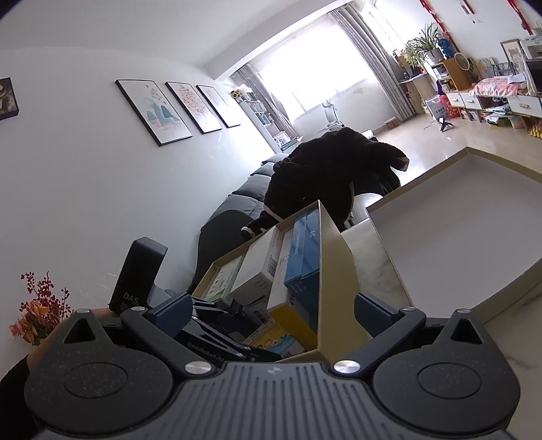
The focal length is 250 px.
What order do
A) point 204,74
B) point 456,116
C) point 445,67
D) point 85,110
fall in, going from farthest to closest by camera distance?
point 204,74
point 456,116
point 445,67
point 85,110

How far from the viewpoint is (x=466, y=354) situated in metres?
0.050

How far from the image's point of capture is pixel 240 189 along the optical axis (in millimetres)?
2126

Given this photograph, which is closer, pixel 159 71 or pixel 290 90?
pixel 159 71

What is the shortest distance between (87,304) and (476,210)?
1.164 meters

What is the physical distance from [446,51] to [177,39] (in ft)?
10.132

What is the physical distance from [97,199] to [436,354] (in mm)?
1312

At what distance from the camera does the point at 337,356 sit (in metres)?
0.160

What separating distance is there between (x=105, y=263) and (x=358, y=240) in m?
1.000

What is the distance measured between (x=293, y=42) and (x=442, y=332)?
5107mm

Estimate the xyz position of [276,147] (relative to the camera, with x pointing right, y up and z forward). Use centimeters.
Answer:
(4.6, 141.1, 394.6)

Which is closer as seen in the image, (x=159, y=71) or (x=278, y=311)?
(x=278, y=311)

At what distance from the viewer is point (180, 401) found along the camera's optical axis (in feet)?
0.141

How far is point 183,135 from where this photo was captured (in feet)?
6.129

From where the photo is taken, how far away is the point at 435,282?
0.254m

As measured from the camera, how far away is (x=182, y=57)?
252.1cm

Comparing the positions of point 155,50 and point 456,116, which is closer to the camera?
point 155,50

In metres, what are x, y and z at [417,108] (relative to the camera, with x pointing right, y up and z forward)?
(2.575, 2.277, 3.619)

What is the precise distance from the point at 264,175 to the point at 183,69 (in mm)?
1783

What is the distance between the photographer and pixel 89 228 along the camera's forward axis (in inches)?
35.45

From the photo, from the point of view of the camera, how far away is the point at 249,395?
47 millimetres

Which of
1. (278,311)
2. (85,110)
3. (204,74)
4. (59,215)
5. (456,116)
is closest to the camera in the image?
(278,311)

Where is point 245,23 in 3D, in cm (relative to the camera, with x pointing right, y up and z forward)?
(-38.7, 289.5, 255.6)
